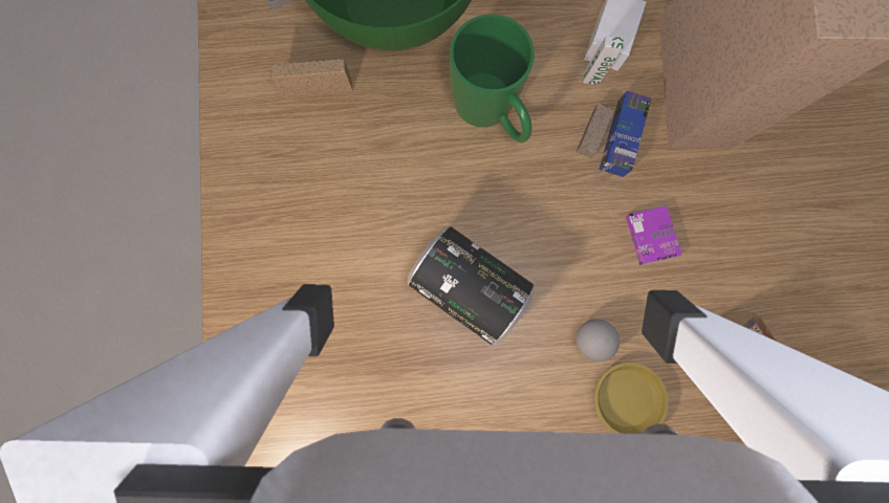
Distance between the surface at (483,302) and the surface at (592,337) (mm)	120 mm
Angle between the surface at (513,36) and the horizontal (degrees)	89 deg
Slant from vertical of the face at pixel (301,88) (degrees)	0 deg
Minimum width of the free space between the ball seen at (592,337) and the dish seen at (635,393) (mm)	11 mm
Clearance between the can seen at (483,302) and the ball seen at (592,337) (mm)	63 mm
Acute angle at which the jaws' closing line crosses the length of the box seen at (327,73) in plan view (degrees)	7 deg
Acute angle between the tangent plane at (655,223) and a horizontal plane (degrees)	0 deg
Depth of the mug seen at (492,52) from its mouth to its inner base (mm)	92 mm
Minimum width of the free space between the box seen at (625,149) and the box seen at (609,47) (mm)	30 mm
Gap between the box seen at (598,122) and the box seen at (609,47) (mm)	32 mm
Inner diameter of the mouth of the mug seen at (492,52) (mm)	74 mm
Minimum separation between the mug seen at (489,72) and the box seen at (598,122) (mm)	66 mm
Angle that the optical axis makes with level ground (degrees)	82 deg
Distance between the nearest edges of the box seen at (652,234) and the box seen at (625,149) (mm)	44 mm
